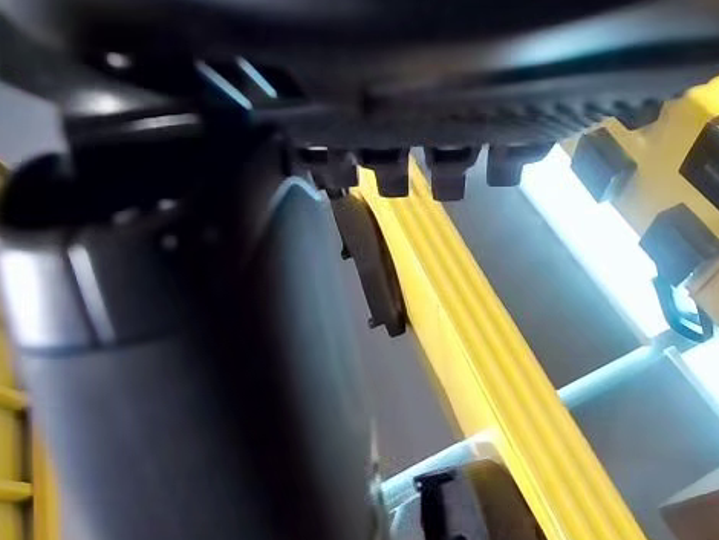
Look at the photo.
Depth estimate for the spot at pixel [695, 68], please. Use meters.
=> 0.061
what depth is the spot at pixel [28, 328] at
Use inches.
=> 2.0
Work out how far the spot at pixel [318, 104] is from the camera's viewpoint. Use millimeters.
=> 64
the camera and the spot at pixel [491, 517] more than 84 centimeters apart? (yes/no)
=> No
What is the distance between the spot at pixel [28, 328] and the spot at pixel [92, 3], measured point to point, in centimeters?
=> 3.8
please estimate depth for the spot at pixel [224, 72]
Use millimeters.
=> 60
